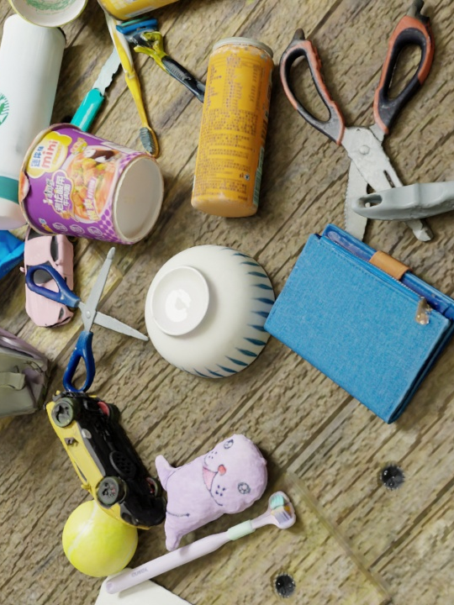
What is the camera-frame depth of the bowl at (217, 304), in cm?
65.7
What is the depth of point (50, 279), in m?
0.77
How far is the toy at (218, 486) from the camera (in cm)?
64.0
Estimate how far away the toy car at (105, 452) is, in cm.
68.3
